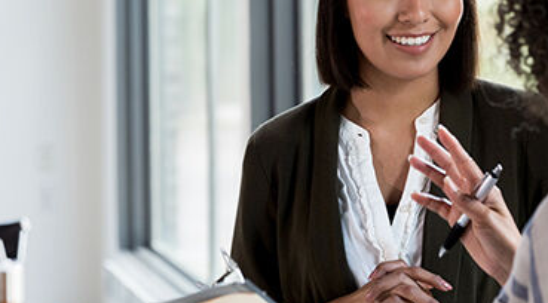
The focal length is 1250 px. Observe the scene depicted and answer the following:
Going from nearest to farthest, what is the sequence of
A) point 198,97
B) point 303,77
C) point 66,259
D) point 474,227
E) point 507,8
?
point 507,8
point 474,227
point 303,77
point 198,97
point 66,259

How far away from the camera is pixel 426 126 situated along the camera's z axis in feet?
6.32

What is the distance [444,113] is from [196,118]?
10.5 ft

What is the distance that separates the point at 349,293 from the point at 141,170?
3.99 m

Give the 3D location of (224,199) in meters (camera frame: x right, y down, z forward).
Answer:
(-0.18, 0.18, 4.67)

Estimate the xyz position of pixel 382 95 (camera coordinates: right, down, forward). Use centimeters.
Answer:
(17, -9, 195)

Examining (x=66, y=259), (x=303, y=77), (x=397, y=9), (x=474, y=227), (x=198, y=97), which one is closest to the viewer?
(x=474, y=227)

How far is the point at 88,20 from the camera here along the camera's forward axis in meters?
6.11

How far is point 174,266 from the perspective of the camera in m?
5.39

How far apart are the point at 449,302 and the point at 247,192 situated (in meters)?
0.37

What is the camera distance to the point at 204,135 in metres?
4.94

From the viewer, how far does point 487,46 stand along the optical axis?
6.82 ft

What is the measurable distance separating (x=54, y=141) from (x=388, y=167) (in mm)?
4328

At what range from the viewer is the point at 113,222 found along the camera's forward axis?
5900 mm

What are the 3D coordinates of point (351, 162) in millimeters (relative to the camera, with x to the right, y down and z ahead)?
(120, 17, 1933)

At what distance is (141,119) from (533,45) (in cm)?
476

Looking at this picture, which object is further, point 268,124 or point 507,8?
point 268,124

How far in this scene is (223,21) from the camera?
469 cm

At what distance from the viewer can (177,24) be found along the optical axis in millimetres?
5336

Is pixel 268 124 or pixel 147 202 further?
pixel 147 202

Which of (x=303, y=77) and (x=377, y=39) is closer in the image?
(x=377, y=39)

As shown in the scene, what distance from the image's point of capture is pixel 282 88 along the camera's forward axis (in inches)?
158

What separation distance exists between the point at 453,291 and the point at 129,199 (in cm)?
416
